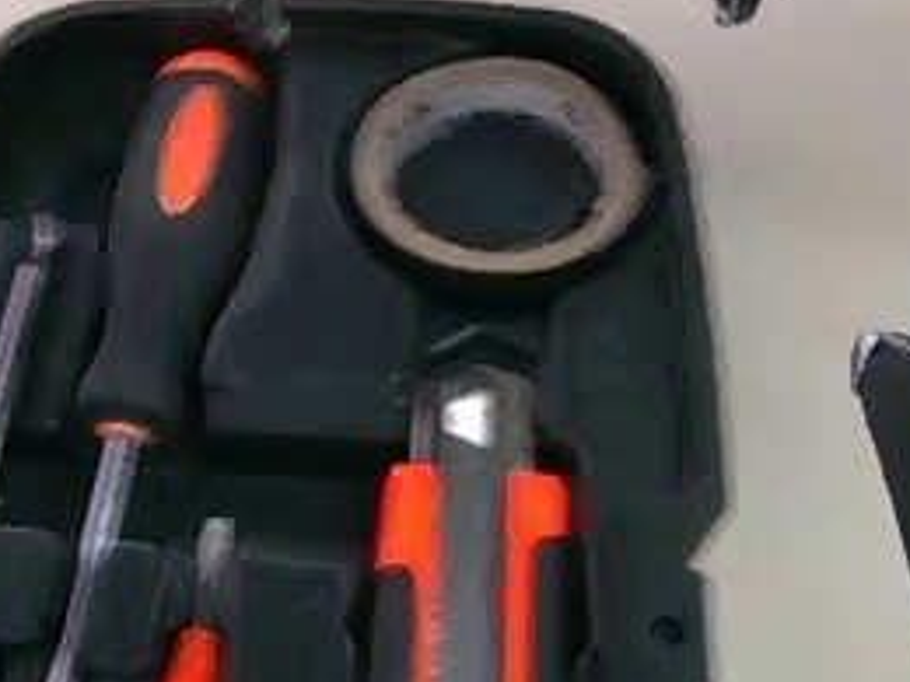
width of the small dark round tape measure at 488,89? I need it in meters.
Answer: 0.053
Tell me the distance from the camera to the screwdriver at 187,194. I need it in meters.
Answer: 0.254
